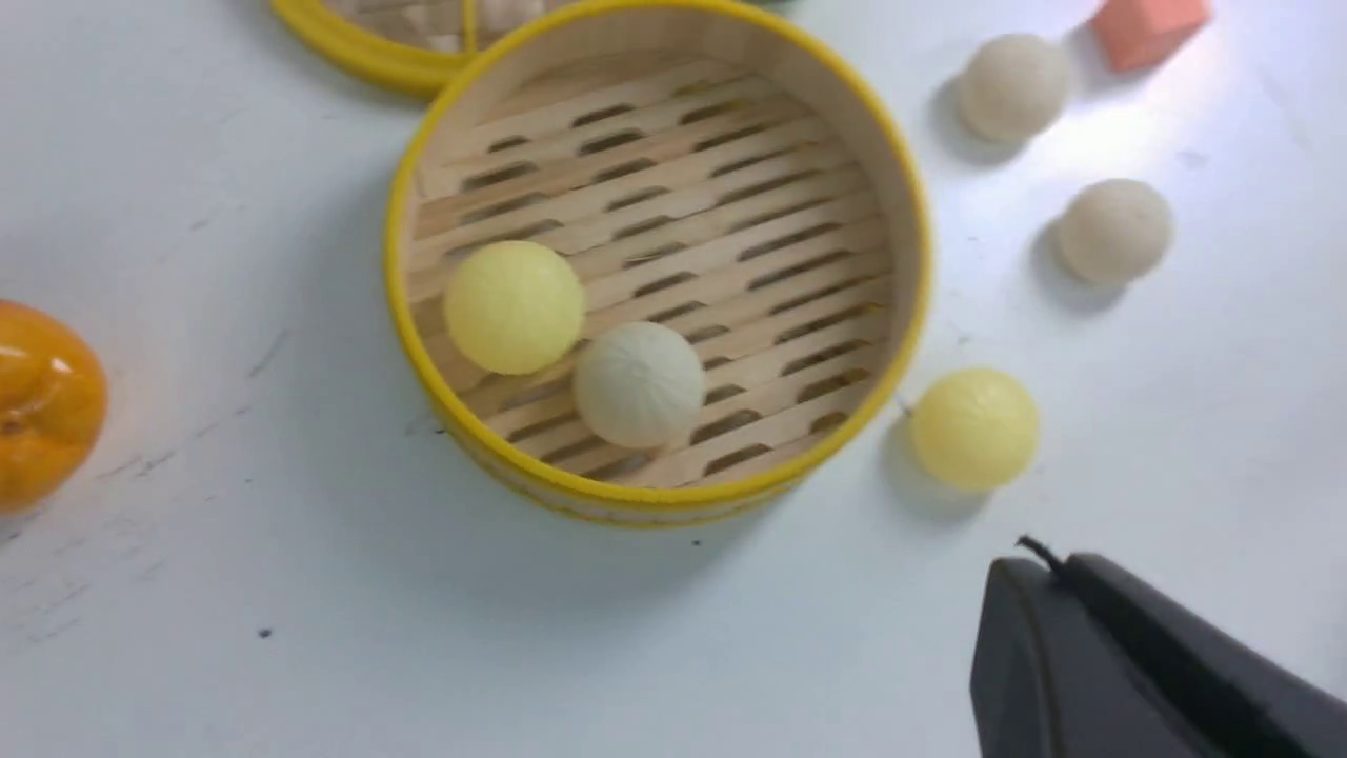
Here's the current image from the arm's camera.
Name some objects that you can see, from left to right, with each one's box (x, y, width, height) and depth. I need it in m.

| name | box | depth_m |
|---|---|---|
| orange pumpkin | [0, 300, 107, 215] | 0.351 |
| yellow bamboo steamer basket | [385, 0, 546, 526] | 0.433 |
| yellow round dumpling | [443, 241, 142, 134] | 0.368 |
| white round dumpling | [572, 322, 133, 126] | 0.364 |
| yellow round dumpling | [910, 368, 129, 125] | 0.401 |
| white round dumpling | [958, 34, 112, 109] | 0.450 |
| white round dumpling | [1057, 179, 116, 107] | 0.436 |

